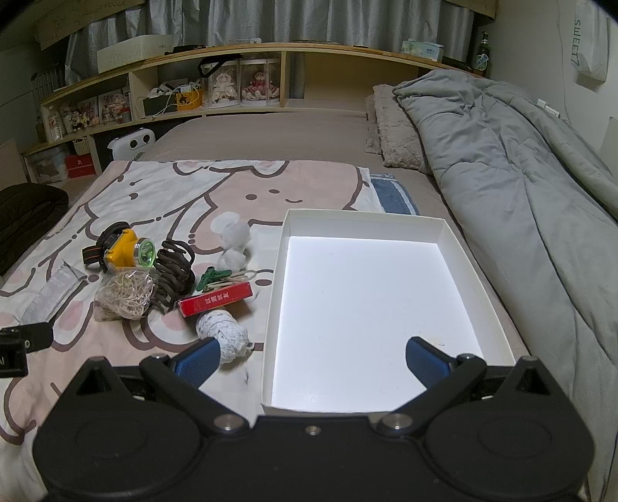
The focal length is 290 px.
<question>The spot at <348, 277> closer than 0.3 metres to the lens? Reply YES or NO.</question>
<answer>NO</answer>
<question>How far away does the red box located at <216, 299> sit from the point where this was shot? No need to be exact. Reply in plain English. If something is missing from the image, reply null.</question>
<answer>Depth: 0.32 metres.</answer>
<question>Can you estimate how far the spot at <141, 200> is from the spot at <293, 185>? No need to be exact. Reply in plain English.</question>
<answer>Approximately 0.34 metres.</answer>
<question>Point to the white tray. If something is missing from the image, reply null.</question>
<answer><280, 271></answer>
